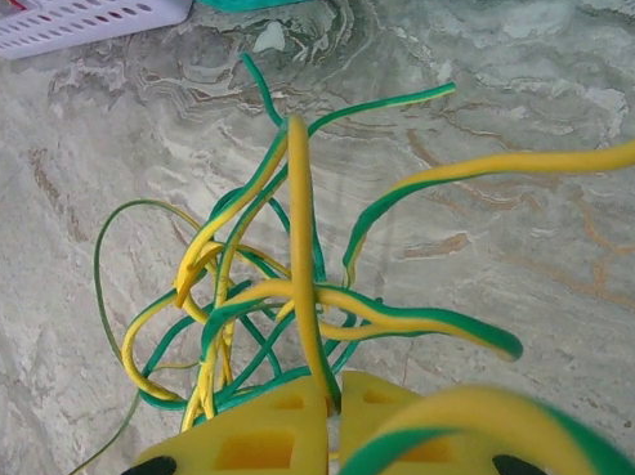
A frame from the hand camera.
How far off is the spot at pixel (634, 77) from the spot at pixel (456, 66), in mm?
It comes to 62mm.

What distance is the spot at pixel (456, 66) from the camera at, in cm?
I'd say 19cm.

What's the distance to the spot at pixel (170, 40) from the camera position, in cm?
Roughly 31cm from the viewpoint.

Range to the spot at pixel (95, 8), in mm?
Maybe 302mm.

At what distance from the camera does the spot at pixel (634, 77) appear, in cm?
The depth is 16cm.

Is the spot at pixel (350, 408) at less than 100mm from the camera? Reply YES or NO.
YES

